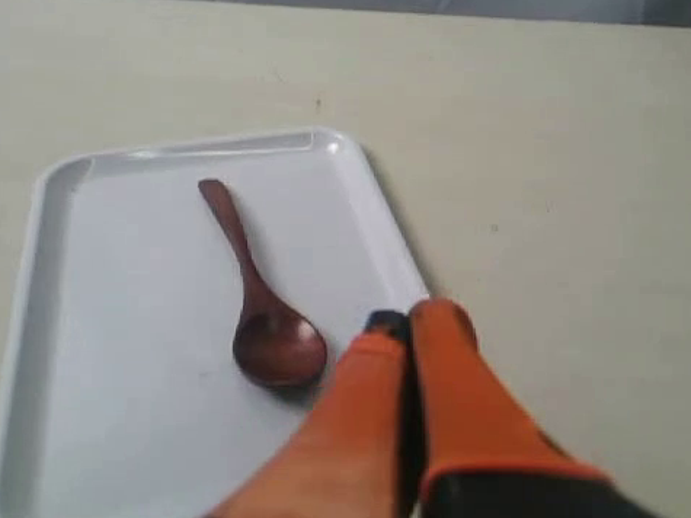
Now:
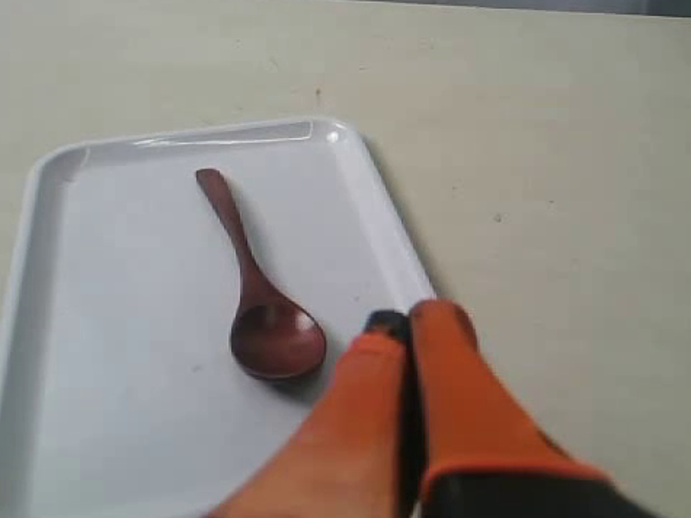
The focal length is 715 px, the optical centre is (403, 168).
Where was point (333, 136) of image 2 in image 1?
[333, 146]
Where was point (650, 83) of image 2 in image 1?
[645, 93]
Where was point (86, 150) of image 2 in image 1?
[91, 161]
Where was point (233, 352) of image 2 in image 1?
[236, 360]
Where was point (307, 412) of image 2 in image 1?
[307, 414]
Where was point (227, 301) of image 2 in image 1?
[230, 310]
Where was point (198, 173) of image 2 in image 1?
[201, 184]
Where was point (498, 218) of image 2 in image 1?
[494, 228]
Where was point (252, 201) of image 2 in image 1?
[254, 210]
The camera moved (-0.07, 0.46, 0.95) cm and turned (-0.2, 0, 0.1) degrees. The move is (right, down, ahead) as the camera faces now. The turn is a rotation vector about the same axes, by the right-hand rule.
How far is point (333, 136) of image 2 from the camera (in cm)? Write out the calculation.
Match in image 1: (333, 146)
Lens distortion: small
Without the rotation = (333, 146) rotated by (0.2, 0, -0.1) degrees = (333, 144)
Disparity in y = 144 - 136 = 8 px, too small to triangulate
Depth ≈ 48.3 cm
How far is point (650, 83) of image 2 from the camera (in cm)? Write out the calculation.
Match in image 1: (645, 93)
Lens distortion: small
Without the rotation = (645, 93) rotated by (0.2, 0, -0.1) degrees = (645, 90)
Disparity in y = 90 - 83 = 7 px, too small to triangulate
Depth ≈ 58.6 cm
